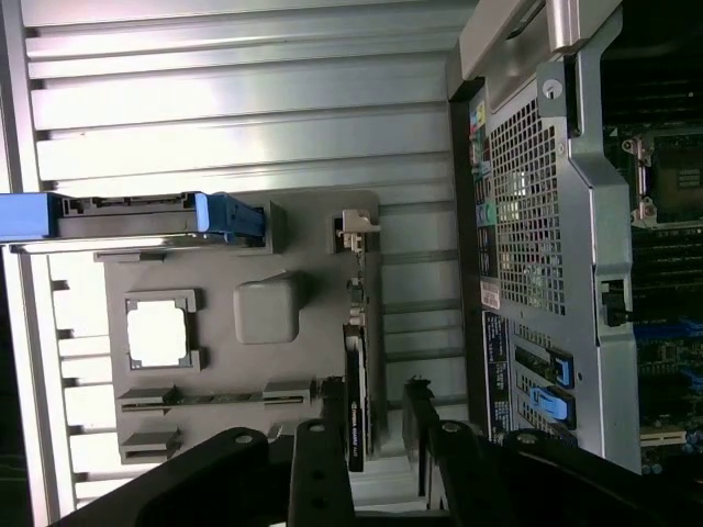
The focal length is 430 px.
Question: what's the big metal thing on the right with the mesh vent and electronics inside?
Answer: an open computer case

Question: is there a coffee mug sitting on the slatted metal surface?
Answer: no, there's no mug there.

Question: Guess how far the spot at (357,384) is from the lens. Measure in cm. Just the number.
Answer: 27.0

Question: How much distance separates the camera from the surface at (133,56) in cm? Just the number.
Answer: 34.1

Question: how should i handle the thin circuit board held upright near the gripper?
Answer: hold it gently by the edges and don't bend it or touch its contacts.

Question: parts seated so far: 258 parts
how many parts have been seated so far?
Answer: 258 parts

Question: Taking 10 centimeters as the threshold, is the surface at (73,159) beyond it from the camera? (yes/no)
Answer: Yes

